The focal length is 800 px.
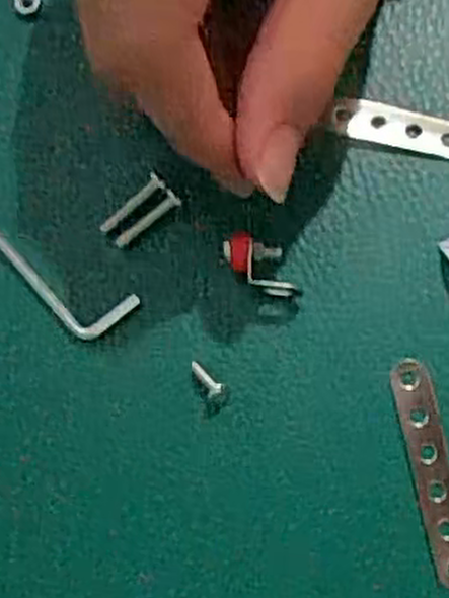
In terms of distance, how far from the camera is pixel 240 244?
0.709ft

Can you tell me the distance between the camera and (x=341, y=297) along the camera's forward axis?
218 mm

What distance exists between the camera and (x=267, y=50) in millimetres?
184

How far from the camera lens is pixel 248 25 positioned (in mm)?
182

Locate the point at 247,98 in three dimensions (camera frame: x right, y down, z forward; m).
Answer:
(0.005, -0.043, 0.187)

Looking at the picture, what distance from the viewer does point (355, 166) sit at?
0.750 ft

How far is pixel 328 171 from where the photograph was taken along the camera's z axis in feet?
0.748

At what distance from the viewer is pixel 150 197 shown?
0.225m

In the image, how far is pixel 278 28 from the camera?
7.20 inches

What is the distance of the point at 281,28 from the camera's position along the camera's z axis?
0.183m
